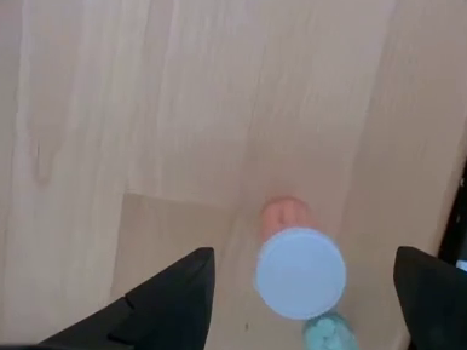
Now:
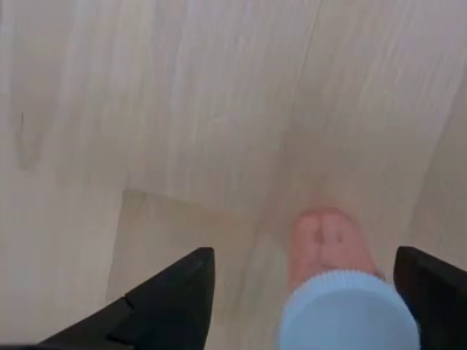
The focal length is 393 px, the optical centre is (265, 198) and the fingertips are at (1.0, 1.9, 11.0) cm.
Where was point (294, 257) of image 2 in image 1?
[263, 235]
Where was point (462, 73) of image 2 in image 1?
[373, 87]
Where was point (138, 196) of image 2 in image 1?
[135, 199]
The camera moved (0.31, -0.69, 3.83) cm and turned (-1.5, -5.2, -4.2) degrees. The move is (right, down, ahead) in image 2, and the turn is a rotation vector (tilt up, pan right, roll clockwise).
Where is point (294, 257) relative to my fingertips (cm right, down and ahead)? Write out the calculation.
Same point in image 1: (263, 235)
Lens distortion: small
With the camera's turn undone = (263, 235) rotated by (1.5, 5.2, 4.2) degrees = (296, 226)
Parallax in y = 226 - 257 = -31 px
Pixels from centre = 226 - 198 = 28 px
Depth = (focal length × move down - pixels from centre × move ahead) / parallax = (393 × (-0.69) - 28 × 3.83) / (-31) = (-271.17 - 107.24) / (-31) = -378.41 / (-31) = 12.2 cm
Right of the camera = (x - centre x) × depth / focal length = (294 - 265) × 12.2 / 393 = 0.9 cm
Down from the camera = (y - centre y) × depth / focal length = (257 - 198) × 12.2 / 393 = 1.8 cm
From the fingertips = (right, down, depth) - fingertips = (0.9, 1.8, 12.2) - (1.0, 1.9, 11.0) = (-0.1, -0.1, 1.2) cm
Would closing now pinch that exact spot? maybe
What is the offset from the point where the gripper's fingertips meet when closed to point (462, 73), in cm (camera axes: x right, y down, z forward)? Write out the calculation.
Same point in image 1: (373, 87)
Lens distortion: small
With the camera's turn undone = (373, 87) rotated by (1.5, 5.2, 4.2) degrees = (422, 82)
Parallax in x = 422 - 462 = -40 px
Pixels from centre = 422 - 265 = 157 px
Depth = (focal length × move right - pixels from centre × move ahead) / parallax = (393 × 0.31 - 157 × 3.83) / (-40) = (121.83 - 601.31) / (-40) = -479.48 / (-40) = 12.0 cm
Right of the camera = (x - centre x) × depth / focal length = (462 - 265) × 12.0 / 393 = 6.0 cm
Down from the camera = (y - centre y) × depth / focal length = (73 - 198) × 12.0 / 393 = -3.8 cm
From the fingertips = (right, down, depth) - fingertips = (6.0, -3.8, 12.0) - (1.0, 1.9, 11.0) = (5.0, -5.7, 1.0) cm
Would closing now pinch that exact spot? no
